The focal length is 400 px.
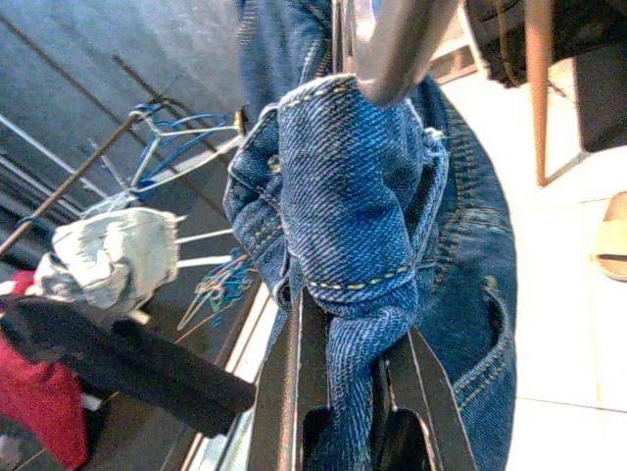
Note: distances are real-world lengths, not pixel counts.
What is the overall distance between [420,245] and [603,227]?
42.04 inches

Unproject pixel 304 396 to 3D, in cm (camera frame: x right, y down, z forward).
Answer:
(-0.2, 2.7, 6.6)

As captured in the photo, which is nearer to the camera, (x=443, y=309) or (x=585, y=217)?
(x=443, y=309)

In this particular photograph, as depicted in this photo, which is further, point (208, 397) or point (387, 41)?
point (208, 397)

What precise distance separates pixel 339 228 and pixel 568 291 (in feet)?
3.483

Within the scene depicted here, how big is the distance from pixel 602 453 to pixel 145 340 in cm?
92.9

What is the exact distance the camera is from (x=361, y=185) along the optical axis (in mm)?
72

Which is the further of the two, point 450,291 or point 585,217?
point 585,217

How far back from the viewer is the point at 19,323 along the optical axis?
76.2cm

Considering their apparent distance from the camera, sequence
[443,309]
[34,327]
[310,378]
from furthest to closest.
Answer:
[34,327] → [443,309] → [310,378]

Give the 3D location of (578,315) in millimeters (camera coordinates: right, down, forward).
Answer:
(600, 188, 895)

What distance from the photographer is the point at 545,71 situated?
3.247 ft

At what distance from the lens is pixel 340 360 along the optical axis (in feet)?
0.228

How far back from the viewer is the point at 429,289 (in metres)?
0.129

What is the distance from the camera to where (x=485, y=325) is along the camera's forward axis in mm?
127

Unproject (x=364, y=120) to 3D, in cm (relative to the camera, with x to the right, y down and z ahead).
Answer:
(0.9, -2.0, 7.1)

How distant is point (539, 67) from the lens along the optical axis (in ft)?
3.206

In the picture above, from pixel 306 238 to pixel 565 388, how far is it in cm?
97.3

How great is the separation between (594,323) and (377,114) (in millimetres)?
1024

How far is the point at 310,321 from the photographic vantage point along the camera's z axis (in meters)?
0.074

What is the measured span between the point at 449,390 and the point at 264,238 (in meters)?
0.086

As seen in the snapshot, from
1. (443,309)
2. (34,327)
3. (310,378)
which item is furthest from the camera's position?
(34,327)

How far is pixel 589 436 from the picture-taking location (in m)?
0.758
